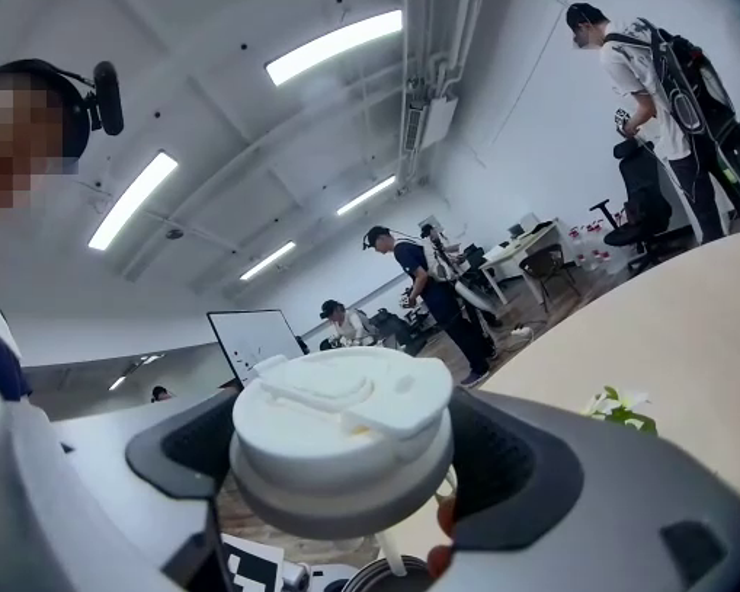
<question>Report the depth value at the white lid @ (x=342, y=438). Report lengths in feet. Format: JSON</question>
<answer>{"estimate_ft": 0.2}</answer>
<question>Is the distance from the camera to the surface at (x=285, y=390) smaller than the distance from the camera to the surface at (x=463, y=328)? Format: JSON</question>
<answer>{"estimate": true}</answer>
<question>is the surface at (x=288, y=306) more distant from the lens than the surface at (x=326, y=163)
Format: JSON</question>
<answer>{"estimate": true}</answer>
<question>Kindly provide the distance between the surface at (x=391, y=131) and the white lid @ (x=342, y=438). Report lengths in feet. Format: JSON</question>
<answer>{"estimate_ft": 13.6}</answer>
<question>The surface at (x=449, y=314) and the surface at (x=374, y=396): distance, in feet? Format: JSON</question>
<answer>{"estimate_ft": 6.7}</answer>
